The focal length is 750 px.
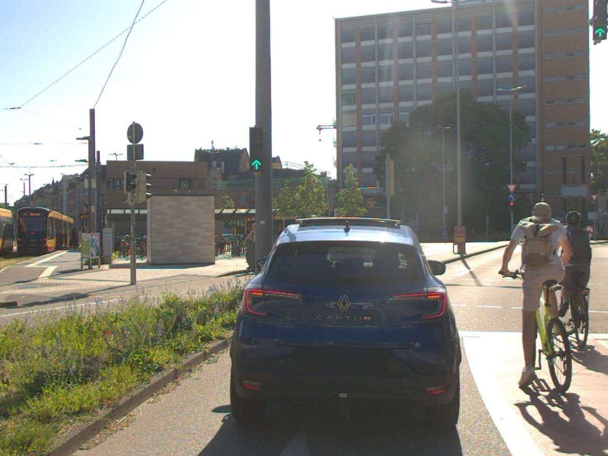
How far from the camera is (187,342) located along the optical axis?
342 inches

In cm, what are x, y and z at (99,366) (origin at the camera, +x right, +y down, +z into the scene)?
(-198, 128, 729)

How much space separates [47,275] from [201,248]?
27.6ft

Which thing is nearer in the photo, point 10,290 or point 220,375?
point 220,375

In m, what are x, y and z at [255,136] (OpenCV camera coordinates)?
(-0.91, -1.63, 14.04)

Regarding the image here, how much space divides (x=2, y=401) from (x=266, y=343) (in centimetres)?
224

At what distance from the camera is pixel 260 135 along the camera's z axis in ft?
46.3

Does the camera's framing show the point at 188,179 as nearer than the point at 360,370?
No

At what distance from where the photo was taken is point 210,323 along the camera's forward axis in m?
9.66

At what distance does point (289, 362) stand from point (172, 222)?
2741 cm

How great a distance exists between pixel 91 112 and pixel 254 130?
81.2 ft

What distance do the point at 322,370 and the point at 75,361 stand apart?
2.83 meters

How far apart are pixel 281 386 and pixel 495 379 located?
323cm

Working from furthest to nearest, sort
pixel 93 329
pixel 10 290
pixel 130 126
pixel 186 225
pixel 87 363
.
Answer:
pixel 186 225 → pixel 130 126 → pixel 10 290 → pixel 93 329 → pixel 87 363

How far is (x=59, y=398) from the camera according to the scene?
5734 mm

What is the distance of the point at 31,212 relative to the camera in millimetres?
54480

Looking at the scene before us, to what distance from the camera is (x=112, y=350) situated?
8035mm

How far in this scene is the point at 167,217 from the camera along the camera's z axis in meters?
32.1

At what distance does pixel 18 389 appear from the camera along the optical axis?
6.39 m

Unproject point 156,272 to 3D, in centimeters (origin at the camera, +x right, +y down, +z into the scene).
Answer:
(-512, 147, 2615)

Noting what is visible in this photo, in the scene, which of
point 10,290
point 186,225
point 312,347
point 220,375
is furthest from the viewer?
point 186,225

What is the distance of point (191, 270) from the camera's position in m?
27.0
